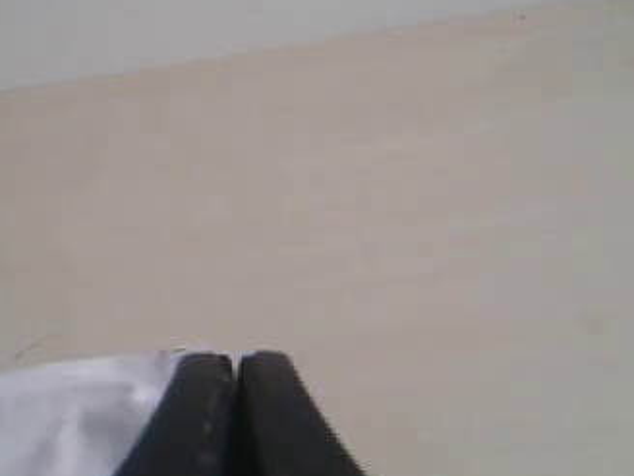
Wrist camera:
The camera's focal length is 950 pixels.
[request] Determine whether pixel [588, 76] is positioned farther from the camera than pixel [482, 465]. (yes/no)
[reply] Yes
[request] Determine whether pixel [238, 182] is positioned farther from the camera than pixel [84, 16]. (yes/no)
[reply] No
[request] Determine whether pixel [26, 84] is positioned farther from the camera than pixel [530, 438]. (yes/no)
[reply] Yes
